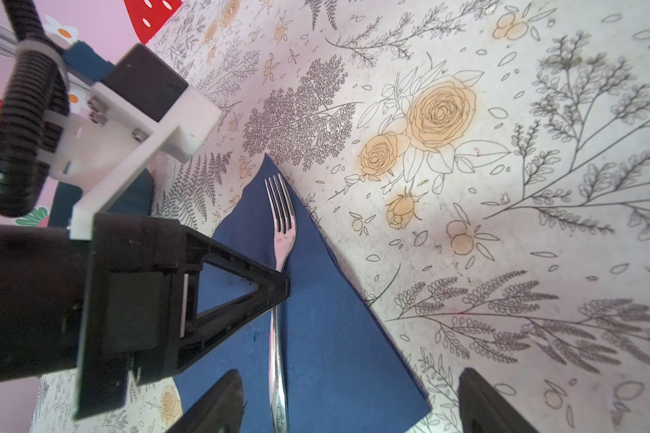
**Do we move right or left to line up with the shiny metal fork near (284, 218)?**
left

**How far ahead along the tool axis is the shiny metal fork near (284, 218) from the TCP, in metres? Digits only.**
0.125

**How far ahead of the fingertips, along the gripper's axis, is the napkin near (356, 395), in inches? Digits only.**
1.3

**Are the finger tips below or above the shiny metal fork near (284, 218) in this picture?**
below

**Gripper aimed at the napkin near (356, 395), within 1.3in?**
nope

